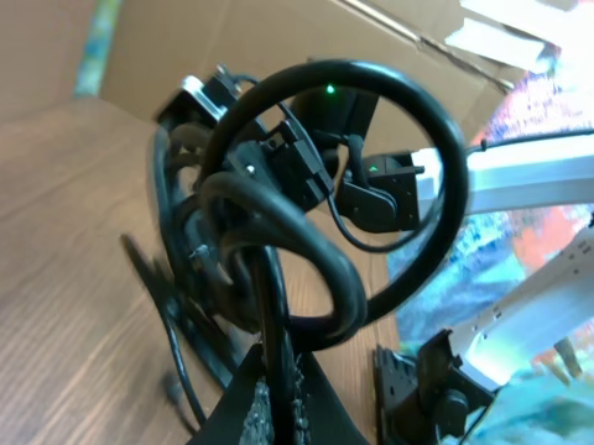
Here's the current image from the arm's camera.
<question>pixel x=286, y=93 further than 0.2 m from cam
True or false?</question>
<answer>False.</answer>
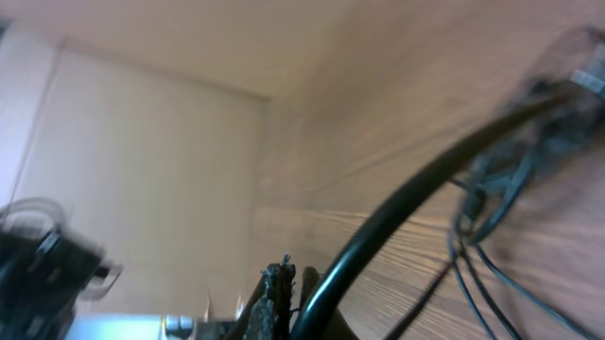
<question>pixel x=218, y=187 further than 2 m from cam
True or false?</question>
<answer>False.</answer>
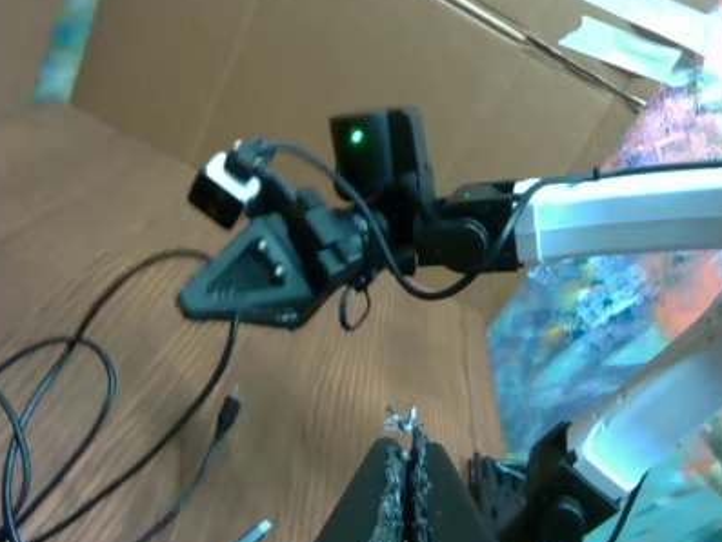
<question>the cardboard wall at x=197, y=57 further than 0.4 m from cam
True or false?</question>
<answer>True.</answer>
